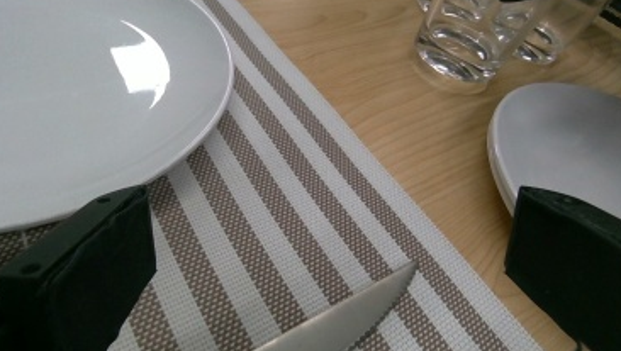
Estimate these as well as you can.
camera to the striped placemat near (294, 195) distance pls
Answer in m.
The camera is 0.176 m from the striped placemat near (294, 195).
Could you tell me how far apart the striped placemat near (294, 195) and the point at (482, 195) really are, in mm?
Roughly 108 mm in a straight line.
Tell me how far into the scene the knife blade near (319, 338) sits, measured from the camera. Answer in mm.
135 mm or so.
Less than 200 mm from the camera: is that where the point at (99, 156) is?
Yes.
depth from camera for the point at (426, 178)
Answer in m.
That's 0.206 m.
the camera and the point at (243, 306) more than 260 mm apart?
No.
